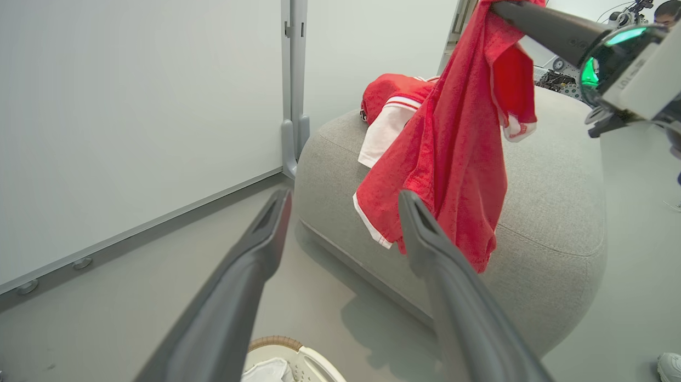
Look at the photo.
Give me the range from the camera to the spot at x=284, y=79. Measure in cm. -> ~75.1 centimetres
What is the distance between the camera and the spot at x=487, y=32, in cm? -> ~19.7 centimetres
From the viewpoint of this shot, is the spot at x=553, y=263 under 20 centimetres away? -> No
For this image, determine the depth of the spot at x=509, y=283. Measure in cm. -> ~37.6 centimetres
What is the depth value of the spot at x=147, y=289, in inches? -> ~23.0 inches
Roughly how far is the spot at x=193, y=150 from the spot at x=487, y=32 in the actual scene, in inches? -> ~25.6 inches
